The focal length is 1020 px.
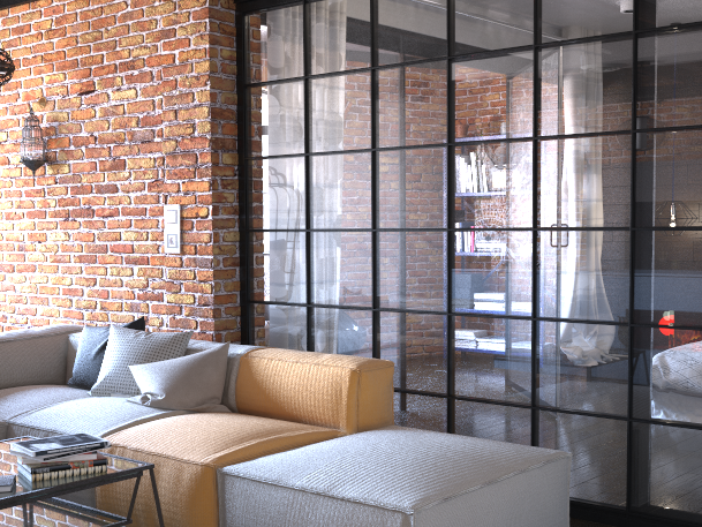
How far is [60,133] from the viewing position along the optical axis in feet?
19.9

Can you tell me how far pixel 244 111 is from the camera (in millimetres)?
5352

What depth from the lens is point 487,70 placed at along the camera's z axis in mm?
4414

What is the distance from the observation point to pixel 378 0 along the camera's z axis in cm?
478

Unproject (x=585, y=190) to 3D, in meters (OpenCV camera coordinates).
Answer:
(0.94, -0.29, 4.14)

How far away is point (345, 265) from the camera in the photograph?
16.3ft

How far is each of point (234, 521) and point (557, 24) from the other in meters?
2.34

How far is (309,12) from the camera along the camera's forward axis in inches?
199

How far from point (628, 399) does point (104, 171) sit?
325 centimetres

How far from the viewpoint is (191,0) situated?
17.4 feet

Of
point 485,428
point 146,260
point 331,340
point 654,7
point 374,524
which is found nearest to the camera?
point 374,524

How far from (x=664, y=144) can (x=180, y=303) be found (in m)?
2.67

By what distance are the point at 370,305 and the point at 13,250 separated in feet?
9.04

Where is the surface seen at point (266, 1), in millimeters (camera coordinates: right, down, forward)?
(-426, -1319, 5214)

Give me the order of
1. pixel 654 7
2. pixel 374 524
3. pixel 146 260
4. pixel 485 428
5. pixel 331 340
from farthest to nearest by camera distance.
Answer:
pixel 146 260
pixel 331 340
pixel 485 428
pixel 654 7
pixel 374 524

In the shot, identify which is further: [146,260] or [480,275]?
[146,260]

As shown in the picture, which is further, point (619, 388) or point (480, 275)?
point (480, 275)

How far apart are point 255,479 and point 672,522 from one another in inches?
64.7

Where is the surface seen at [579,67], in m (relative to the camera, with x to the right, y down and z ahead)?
(0.91, -0.78, 4.14)

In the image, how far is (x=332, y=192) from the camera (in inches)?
197

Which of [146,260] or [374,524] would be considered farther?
[146,260]

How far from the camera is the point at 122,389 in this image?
15.7 feet

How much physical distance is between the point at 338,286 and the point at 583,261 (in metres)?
1.31
